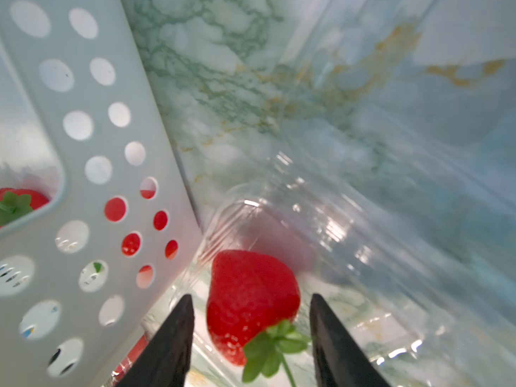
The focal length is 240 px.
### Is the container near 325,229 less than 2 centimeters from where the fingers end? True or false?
False.

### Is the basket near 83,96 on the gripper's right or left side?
Left.

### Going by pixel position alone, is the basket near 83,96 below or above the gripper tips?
Above.

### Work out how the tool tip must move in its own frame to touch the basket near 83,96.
5.0 centimeters to the left, 7.5 centimeters up, 1.4 centimeters forward.

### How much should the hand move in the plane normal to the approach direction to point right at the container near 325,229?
3.2 centimeters to the right, 2.9 centimeters up.

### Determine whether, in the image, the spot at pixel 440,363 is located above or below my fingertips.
Below.

